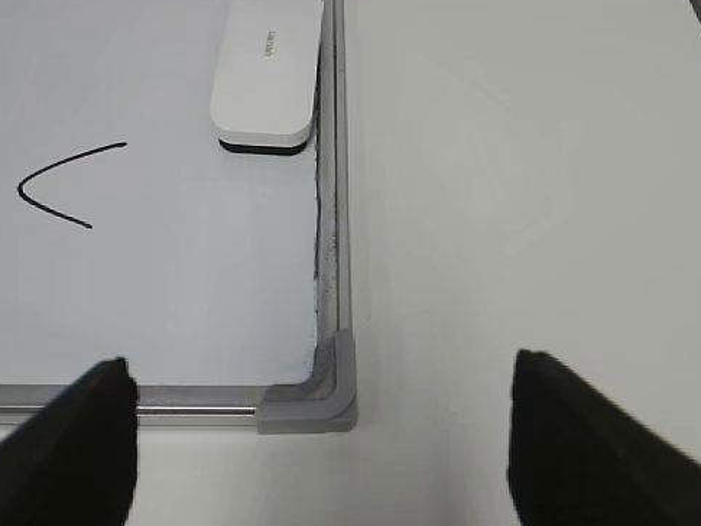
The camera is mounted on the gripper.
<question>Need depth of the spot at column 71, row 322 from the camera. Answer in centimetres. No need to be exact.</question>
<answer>35 cm or so.</answer>
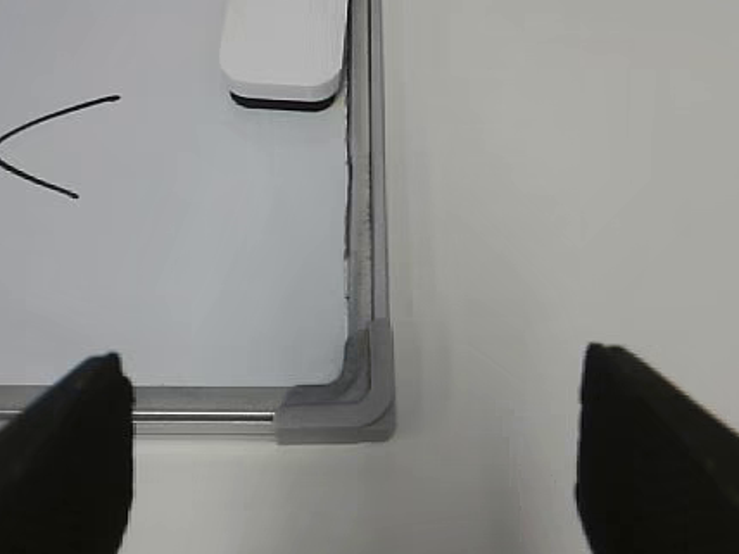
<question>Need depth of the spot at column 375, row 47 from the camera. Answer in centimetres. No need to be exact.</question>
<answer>45 cm or so.</answer>
